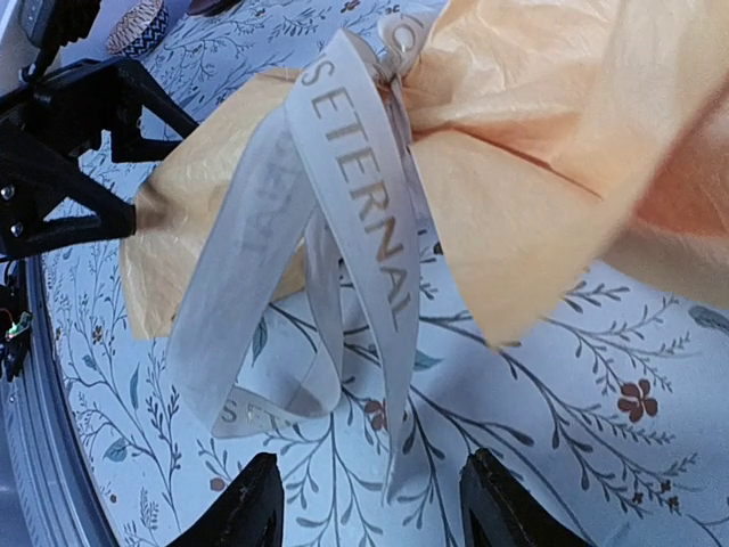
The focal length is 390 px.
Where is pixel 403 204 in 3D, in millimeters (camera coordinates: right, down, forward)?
(9, -16, 92)

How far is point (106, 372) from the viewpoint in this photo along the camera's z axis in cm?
22.0

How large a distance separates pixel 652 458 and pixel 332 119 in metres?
0.136

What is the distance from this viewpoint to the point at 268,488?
85mm

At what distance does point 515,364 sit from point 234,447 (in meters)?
0.125

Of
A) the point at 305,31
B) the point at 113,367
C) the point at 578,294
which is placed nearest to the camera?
the point at 578,294

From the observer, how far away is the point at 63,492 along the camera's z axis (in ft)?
0.680

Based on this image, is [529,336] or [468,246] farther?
[529,336]

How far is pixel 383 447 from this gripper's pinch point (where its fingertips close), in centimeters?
3.8

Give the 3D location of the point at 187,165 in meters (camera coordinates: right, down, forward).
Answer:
(-0.069, -0.041, 0.136)

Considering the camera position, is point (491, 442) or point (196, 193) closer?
point (491, 442)

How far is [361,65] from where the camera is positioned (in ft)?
0.293

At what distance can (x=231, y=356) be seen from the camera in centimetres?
10.5

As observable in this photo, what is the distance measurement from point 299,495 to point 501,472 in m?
0.093

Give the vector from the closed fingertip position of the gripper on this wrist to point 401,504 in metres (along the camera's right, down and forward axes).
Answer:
(0.011, 0.029, 0.026)

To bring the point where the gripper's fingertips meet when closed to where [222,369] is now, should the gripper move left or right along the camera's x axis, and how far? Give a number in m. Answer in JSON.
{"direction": "left", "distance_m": 0.043}

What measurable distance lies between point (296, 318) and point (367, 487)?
0.250 feet

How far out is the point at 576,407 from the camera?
107mm

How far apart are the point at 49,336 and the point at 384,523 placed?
359mm

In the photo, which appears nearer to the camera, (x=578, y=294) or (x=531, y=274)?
(x=531, y=274)

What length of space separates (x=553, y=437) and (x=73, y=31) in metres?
0.256

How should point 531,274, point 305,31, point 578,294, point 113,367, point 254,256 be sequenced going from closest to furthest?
1. point 531,274
2. point 254,256
3. point 578,294
4. point 113,367
5. point 305,31

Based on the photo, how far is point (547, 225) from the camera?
75 mm

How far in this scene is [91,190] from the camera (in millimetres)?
128

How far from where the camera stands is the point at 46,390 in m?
0.263

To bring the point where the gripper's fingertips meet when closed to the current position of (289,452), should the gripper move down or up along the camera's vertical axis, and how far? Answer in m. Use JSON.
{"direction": "down", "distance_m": 0.021}

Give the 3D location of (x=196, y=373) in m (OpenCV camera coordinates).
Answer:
(-0.051, 0.030, 0.106)
